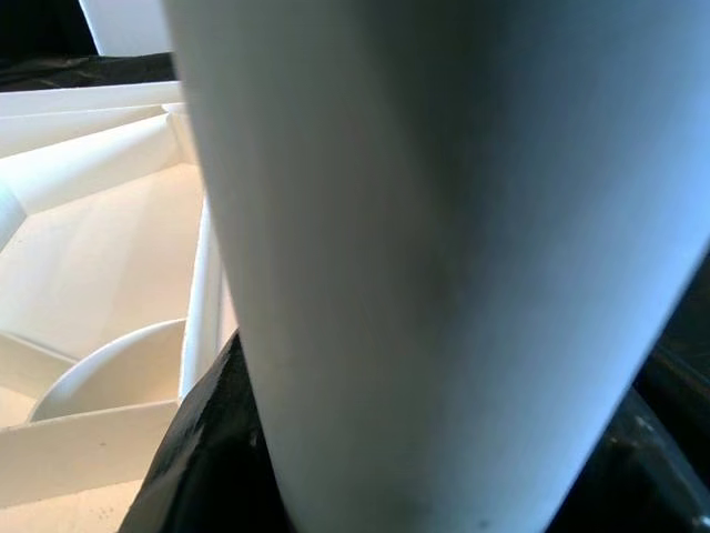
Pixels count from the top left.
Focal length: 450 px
Looking through the camera, pixel x=193, y=393 is about 0.068 m away.
The camera is separated from pixel x=554, y=156 by 0.044 m.
The estimated distance from pixel x=138, y=251 to pixel x=193, y=393 is 0.215 m.
